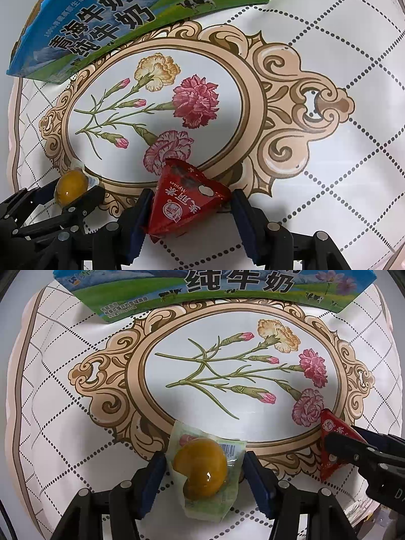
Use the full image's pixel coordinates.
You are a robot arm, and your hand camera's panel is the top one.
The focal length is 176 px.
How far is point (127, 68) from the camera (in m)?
0.172
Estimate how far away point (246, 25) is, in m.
0.125
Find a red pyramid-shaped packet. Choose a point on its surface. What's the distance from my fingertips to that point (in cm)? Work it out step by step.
Where the fingertips would meet: at (193, 195), depth: about 12.9 cm
Red pyramid-shaped packet: at (188, 202), depth: about 10.3 cm
Ahead = object depth - fingertip depth = 10.3 - 12.9 = -2.6 cm
Right of the fingertips: about -0.4 cm
Down from the fingertips: about -0.3 cm
Straight-line distance = sqrt(ahead^2 + right^2 + down^2) = sqrt((-2.6)^2 + (-0.4)^2 + (-0.3)^2) = 2.6 cm
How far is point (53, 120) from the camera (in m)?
0.207
